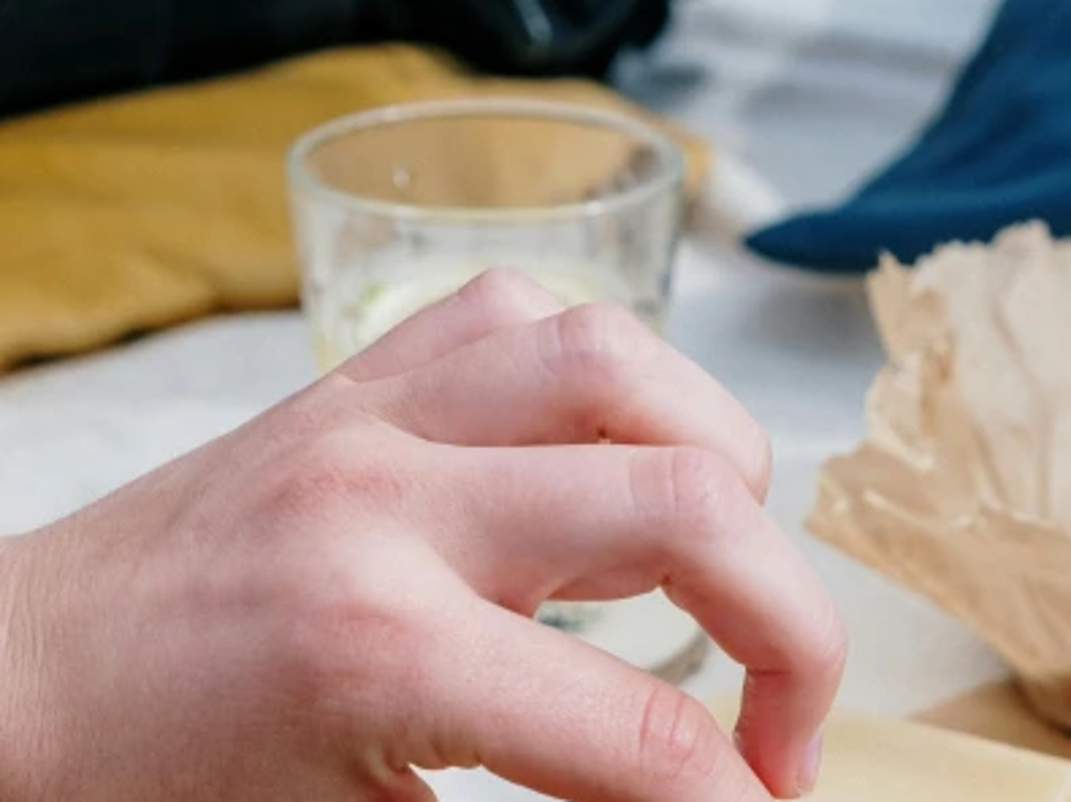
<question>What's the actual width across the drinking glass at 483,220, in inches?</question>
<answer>3.4 in</answer>
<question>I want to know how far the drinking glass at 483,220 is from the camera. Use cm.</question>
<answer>76.4 cm</answer>
